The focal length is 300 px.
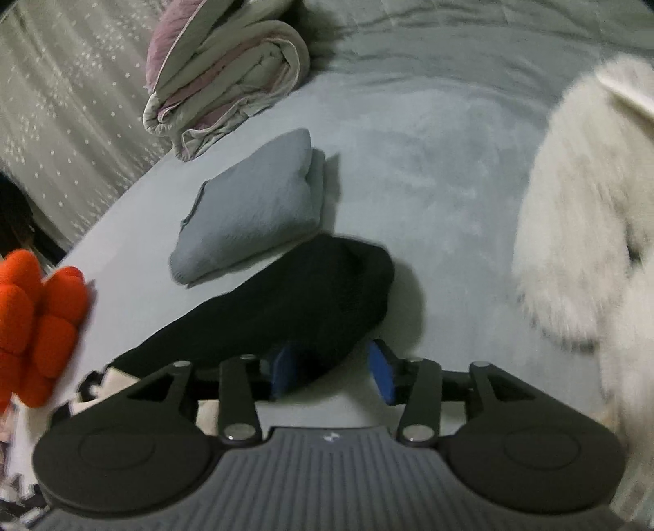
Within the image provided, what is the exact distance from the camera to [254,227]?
283 mm

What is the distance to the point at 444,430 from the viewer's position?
12.2 cm

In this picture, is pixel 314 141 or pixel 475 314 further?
pixel 314 141

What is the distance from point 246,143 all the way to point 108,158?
6.500 ft

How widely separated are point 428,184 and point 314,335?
0.553 ft

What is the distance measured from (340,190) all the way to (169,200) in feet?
1.693

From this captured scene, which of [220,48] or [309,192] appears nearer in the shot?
[309,192]

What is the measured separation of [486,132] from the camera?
9.98 inches

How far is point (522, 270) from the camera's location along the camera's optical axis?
15.0 centimetres

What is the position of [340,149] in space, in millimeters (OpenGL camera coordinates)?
(13, 157, -370)

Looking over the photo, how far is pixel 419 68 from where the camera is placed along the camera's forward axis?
1.277ft

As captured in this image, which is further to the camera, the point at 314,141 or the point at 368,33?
the point at 368,33

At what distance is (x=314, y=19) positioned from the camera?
63.4 centimetres

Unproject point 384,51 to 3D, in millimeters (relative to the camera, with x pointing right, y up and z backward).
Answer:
(107, 433, -478)

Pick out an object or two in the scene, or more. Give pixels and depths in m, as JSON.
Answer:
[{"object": "folded grey garment", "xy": [249, 208], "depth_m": 0.287}]

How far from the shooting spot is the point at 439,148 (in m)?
0.277

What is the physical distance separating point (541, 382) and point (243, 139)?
2.317ft

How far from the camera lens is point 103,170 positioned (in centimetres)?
177.6
